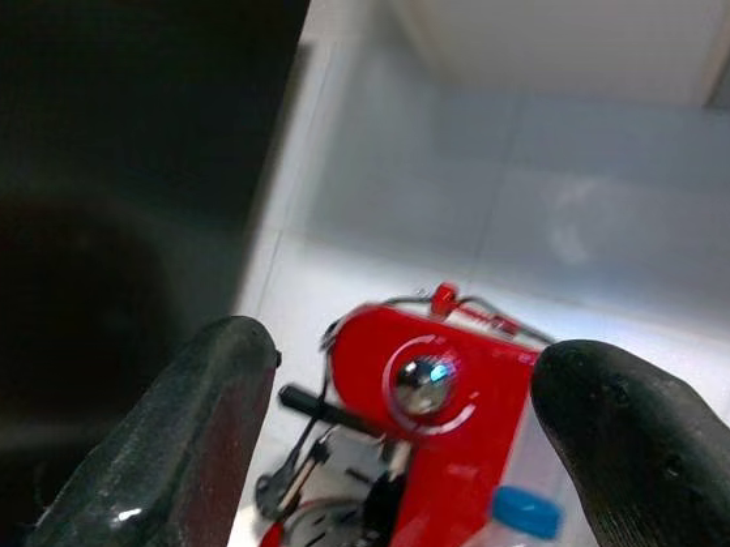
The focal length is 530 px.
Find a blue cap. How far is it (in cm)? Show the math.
Pixel: (519, 509)
Edge pixels: (494, 500), (559, 524)
Span in pixels = sqrt((559 - 494)**2 + (524 - 500)**2) = 69 px
Physical span ~ 2.9 cm
Distance = focal length * physical span / span in pixels = 530 * 2.9 / 69 = 22.3 cm
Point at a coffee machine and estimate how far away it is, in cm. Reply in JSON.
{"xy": [428, 372], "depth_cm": 39.6}
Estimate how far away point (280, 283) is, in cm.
74.9
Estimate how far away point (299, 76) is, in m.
0.730
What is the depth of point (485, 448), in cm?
37.9
